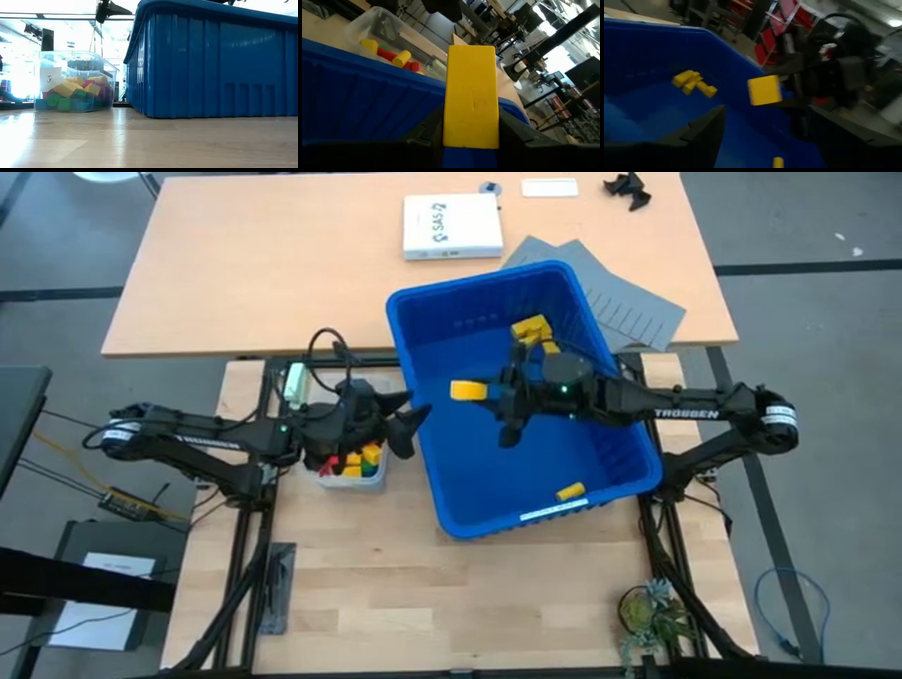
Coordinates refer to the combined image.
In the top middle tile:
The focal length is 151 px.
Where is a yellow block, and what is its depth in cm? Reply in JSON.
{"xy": [470, 95], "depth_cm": 8.4}
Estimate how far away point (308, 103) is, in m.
0.191
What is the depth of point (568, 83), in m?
2.256
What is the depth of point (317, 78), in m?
0.165
